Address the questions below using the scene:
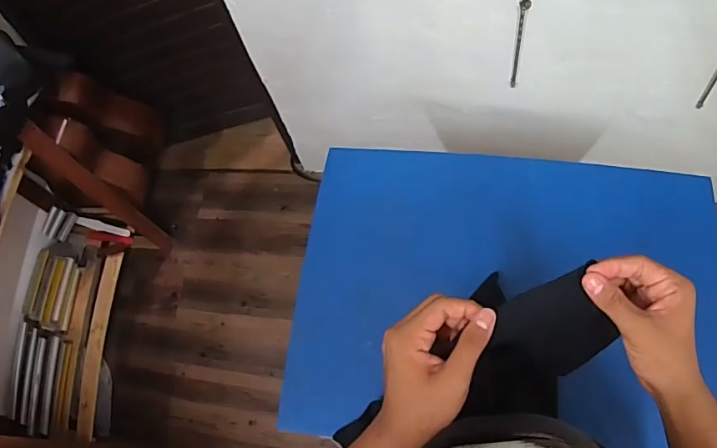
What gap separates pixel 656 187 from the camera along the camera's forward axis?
786 mm

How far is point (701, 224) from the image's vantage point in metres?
0.722

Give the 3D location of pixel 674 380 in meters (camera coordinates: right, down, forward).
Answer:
(0.258, 0.131, 0.353)

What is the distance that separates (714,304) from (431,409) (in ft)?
1.867

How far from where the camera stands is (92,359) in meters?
1.444

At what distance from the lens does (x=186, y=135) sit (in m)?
1.996

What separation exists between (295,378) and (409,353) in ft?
1.286

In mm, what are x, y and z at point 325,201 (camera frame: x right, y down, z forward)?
(-54, -36, 835)

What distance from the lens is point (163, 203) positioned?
6.341 feet

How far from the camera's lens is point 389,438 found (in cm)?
40.8

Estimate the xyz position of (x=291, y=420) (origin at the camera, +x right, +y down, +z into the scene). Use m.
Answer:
(-0.110, 0.291, 0.733)

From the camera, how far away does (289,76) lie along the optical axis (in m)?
1.382

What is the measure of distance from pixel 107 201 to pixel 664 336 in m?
1.577

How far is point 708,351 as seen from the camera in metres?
0.645

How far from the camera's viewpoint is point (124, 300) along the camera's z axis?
1.850 meters
